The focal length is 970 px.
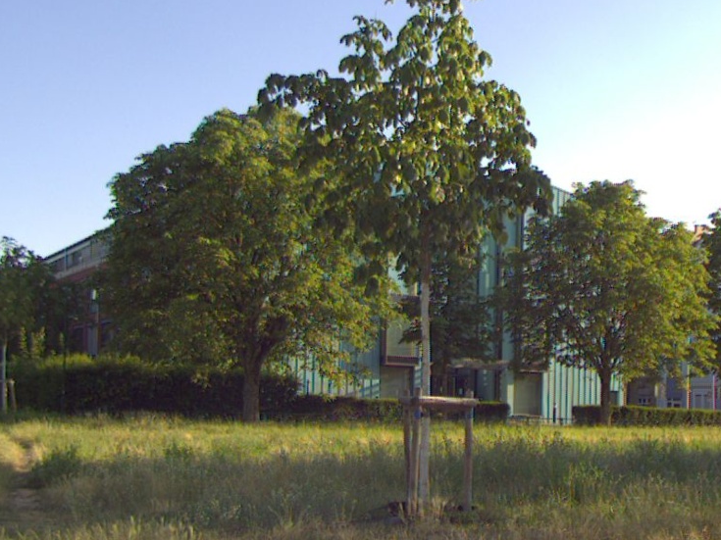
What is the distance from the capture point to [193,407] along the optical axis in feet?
129

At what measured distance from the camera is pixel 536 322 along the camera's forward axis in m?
45.0

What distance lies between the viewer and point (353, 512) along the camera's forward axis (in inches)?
367

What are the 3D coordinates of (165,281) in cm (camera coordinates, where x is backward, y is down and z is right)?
(-3435, 43, -676)

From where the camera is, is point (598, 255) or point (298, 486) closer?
point (298, 486)

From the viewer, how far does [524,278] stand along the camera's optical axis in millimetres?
41069

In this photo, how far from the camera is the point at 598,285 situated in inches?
1552

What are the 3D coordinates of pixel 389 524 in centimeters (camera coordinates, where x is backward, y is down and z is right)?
(-862, 223, 27)

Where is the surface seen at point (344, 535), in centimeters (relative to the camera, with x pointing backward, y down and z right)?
(-815, 219, -13)

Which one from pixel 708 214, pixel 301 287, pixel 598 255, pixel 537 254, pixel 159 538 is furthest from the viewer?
pixel 708 214

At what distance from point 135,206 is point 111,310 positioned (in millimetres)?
3511

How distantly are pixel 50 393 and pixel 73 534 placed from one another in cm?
3106

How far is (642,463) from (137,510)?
8.15 meters

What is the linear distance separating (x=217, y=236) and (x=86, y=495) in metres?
20.1

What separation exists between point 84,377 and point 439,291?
14042 mm

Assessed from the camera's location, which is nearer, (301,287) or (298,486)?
(298,486)

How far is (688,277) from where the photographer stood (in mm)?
40342

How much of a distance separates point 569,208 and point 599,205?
1760 millimetres

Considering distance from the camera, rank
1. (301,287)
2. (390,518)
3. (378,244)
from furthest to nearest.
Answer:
1. (301,287)
2. (390,518)
3. (378,244)

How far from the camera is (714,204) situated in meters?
47.8

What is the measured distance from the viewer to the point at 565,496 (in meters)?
10.1

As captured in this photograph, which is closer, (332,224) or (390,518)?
(390,518)

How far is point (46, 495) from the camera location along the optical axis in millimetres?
10846
